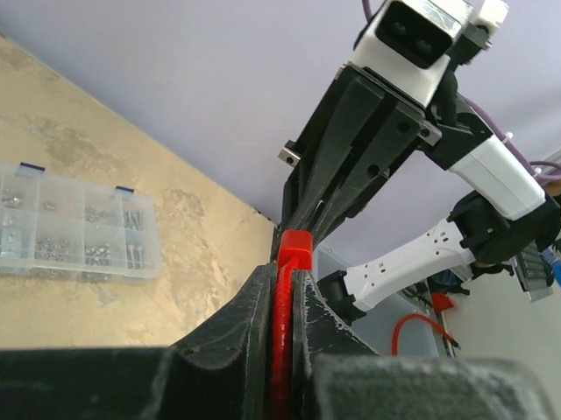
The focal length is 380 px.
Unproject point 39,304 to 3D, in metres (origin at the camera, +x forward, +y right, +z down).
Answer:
(0.445, -0.274, 0.108)

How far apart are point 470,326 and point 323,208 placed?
3.144 metres

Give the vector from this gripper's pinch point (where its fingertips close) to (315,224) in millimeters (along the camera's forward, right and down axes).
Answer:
(90, 20, -16)

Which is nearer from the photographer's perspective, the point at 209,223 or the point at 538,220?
the point at 538,220

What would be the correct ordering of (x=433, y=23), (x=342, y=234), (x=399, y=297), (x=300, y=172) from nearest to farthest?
(x=433, y=23), (x=300, y=172), (x=342, y=234), (x=399, y=297)

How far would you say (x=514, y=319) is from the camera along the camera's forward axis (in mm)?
2602

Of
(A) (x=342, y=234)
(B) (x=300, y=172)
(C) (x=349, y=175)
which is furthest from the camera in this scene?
(A) (x=342, y=234)

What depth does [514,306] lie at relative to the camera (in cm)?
264.6

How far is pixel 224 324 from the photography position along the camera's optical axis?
88mm

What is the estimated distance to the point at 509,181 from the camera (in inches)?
16.38

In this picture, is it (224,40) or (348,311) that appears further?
(224,40)

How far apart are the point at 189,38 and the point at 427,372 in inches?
29.51

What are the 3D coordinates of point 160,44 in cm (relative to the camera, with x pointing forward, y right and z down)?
(69.7, -21.5, -30.1)

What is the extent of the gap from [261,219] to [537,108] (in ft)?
1.966

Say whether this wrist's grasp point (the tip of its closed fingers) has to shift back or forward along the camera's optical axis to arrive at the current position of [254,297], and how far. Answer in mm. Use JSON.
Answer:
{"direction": "back", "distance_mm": 44}

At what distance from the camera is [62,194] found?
0.502 m

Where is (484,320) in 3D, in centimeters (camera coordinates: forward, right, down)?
(279.1, 157.9, 85.9)

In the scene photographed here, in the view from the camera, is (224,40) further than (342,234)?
No

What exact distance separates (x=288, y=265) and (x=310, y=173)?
10.8 cm

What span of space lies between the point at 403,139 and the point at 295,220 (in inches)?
3.29

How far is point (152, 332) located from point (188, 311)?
0.067 metres

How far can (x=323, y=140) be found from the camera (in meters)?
0.239

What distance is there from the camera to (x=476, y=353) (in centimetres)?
270.5

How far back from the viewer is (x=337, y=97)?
243mm

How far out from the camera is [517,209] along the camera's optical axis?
44.9 centimetres

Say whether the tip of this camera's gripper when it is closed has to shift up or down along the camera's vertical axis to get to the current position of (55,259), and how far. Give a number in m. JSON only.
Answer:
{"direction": "down", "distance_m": 0.032}

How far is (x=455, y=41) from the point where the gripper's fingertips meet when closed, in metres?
0.158
